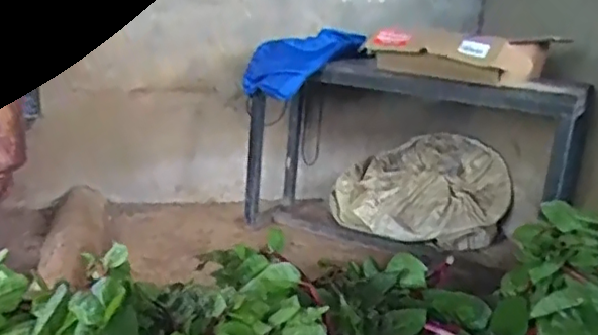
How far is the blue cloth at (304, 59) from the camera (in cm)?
139.4
